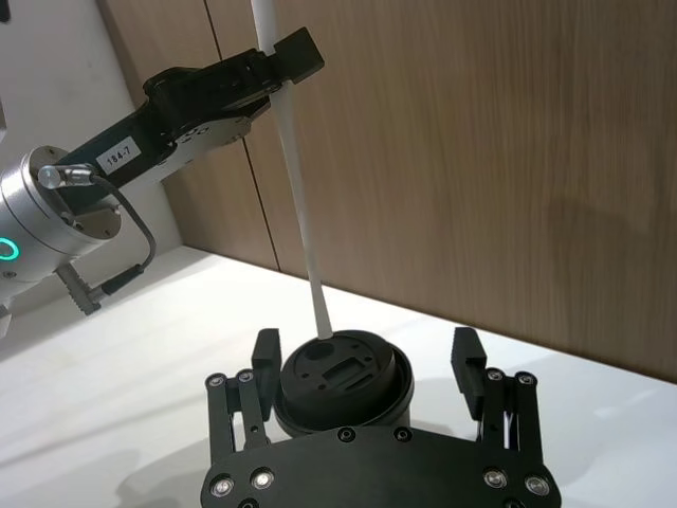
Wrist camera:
Which is nearer to us in this shot, pixel (431, 216) or pixel (418, 421)? pixel (418, 421)
Which is nearer to us in this shot, pixel (416, 363) or pixel (183, 176)? pixel (416, 363)
Which is nearer to us in this shot, pixel (178, 203) or pixel (111, 196)? pixel (111, 196)
